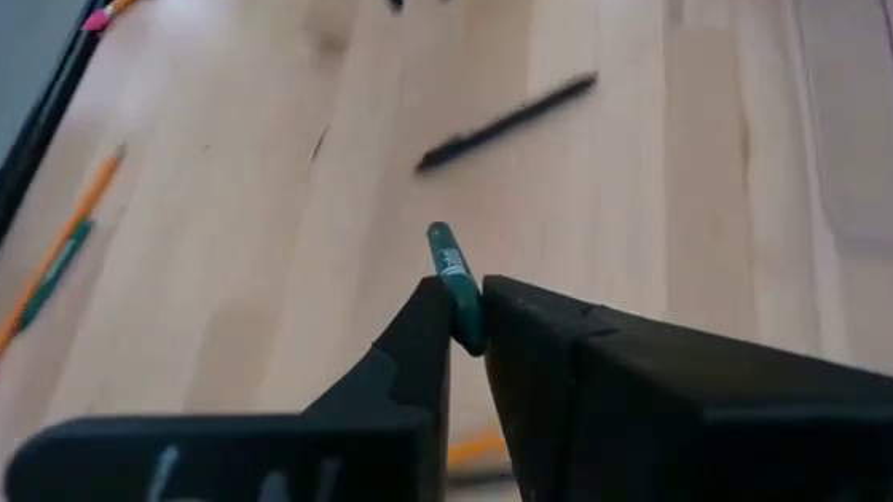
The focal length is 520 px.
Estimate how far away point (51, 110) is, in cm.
42.5
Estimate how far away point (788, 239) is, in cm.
30.5
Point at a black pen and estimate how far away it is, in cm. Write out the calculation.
Pixel: (463, 142)
Edge pixels: (416, 167), (597, 75)
Span in pixels = √((597 − 416)² + (167 − 75)²) = 203 px
True span ≈ 14.5 cm
Depth = focal length × true span / span in pixels = 520 × 14.5 / 203 = 37.1 cm
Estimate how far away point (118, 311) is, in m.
0.348
